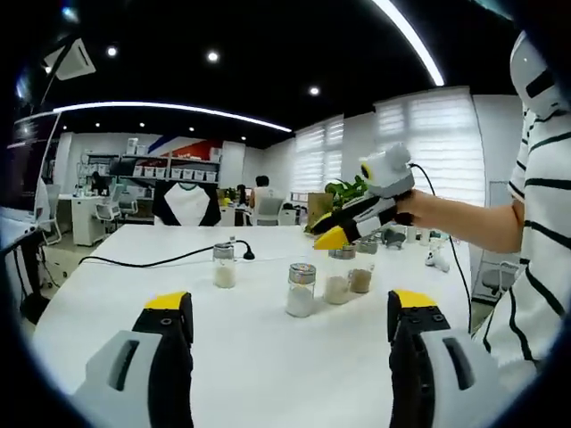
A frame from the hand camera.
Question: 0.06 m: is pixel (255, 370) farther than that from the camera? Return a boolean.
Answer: true

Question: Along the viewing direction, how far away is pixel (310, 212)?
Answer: about 1.12 m

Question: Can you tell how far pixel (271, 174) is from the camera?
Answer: about 5.39 m

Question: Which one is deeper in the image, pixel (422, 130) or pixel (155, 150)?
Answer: pixel (155, 150)

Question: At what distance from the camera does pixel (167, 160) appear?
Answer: about 4.08 m

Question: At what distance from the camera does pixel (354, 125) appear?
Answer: about 2.97 m

